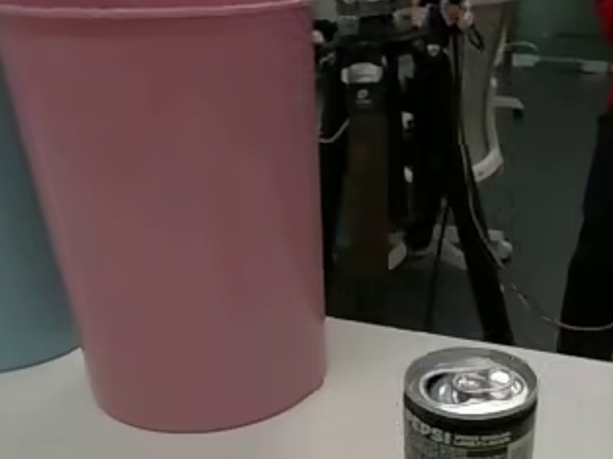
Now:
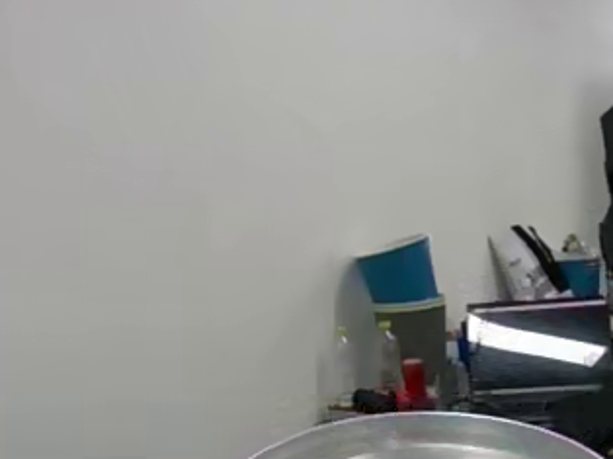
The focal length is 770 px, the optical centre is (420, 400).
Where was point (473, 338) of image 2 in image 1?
hidden
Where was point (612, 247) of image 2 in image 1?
out of view
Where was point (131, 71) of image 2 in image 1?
out of view
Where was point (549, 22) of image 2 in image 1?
out of view
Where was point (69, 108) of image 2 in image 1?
out of view
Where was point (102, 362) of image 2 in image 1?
out of view
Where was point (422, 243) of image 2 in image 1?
out of view
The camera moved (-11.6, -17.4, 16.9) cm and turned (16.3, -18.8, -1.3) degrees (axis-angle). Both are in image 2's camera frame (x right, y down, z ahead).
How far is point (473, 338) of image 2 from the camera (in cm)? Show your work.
Match in image 1: hidden, so can't triangulate
Depth: about 192.6 cm
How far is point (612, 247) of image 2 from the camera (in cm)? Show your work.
Match in image 1: out of view, so can't triangulate
Depth: about 62.0 cm
